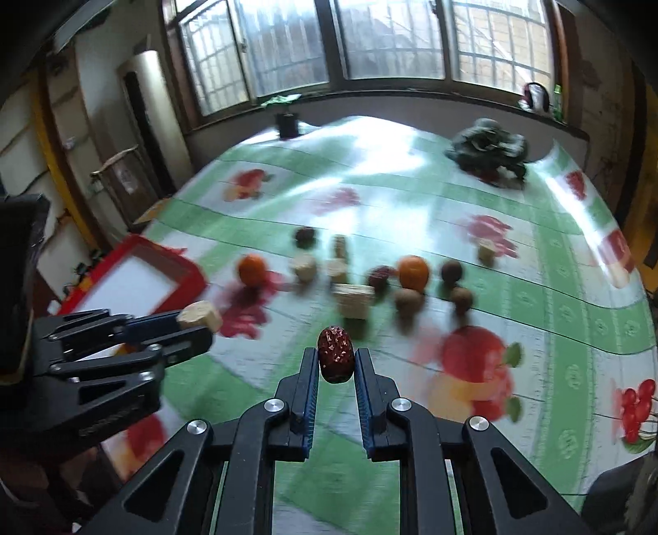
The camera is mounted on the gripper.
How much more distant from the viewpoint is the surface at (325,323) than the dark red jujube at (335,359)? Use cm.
9.6 cm
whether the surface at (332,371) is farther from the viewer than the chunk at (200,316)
no
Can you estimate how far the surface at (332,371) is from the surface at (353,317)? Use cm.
9.0 cm
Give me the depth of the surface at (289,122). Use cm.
48.3 cm
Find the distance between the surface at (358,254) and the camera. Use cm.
26.2 cm
